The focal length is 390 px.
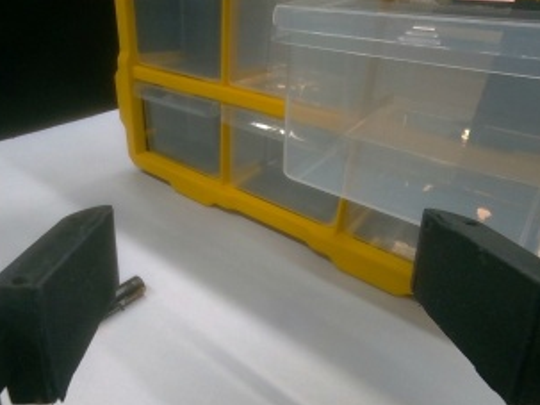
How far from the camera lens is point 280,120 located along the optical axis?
30.1 centimetres

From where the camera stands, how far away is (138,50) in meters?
0.37

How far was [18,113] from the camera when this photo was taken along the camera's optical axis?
1.673 feet

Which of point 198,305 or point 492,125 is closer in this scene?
point 492,125

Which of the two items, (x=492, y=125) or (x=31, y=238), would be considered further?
(x=31, y=238)

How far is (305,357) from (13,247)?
0.25 meters

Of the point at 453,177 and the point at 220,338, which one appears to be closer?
the point at 453,177

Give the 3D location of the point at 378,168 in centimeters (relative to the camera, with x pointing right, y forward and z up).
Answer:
(4.4, 16.6, 1.4)

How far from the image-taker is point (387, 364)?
0.24m

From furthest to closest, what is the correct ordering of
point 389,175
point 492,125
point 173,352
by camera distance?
point 173,352 > point 389,175 > point 492,125

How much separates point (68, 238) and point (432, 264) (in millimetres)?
83

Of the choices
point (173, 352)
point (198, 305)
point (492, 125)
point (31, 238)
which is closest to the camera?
point (492, 125)

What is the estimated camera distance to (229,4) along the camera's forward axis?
292mm

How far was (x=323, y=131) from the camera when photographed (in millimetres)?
173

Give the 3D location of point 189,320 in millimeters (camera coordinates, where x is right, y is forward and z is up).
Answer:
(-54, 257, -79)

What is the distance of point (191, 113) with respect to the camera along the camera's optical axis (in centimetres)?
34.4

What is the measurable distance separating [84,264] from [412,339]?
0.24 m

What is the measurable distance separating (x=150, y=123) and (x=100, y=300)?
352 mm

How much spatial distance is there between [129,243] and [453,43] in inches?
10.93

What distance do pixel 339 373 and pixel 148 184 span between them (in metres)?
0.27

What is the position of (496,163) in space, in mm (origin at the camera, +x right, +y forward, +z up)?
(76, 140, 13)

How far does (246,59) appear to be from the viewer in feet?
1.00

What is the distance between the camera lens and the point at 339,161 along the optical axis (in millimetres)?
175
